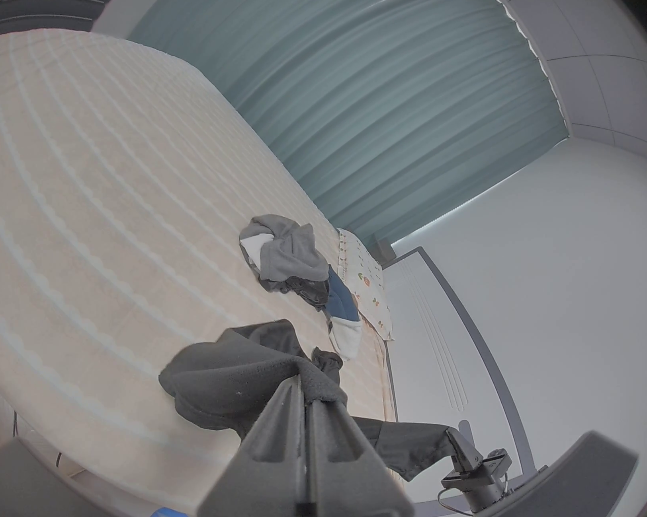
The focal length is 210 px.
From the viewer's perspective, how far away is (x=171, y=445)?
0.494ft

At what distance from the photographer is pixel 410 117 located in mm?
1321

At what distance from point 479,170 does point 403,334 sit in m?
1.517

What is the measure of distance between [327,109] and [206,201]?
4.381ft

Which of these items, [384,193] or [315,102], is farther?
[384,193]

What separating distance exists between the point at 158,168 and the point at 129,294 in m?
0.313

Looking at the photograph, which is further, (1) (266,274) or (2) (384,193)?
(2) (384,193)

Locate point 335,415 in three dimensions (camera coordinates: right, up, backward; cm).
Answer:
(0.5, -5.6, -6.2)

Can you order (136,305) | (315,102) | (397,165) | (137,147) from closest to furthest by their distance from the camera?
(136,305), (137,147), (315,102), (397,165)

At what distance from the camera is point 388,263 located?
1.566 metres

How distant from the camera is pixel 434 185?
1566mm

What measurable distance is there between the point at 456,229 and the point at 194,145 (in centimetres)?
162.5

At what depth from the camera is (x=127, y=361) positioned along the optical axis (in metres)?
0.168

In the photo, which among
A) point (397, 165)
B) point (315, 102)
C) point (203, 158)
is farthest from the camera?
point (397, 165)

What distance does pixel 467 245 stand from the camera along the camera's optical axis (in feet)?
3.946

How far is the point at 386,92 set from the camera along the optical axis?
1250 millimetres

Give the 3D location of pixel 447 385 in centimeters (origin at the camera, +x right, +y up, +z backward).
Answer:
(49.2, -47.7, -65.3)

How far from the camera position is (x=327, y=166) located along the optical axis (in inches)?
60.95

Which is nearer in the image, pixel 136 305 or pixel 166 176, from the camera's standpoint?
pixel 136 305

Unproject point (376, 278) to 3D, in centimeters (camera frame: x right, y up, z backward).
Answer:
(34.1, -12.3, -130.4)

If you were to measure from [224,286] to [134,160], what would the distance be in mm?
340

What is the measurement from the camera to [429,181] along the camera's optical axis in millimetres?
1549

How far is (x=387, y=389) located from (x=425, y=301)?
1.724ft
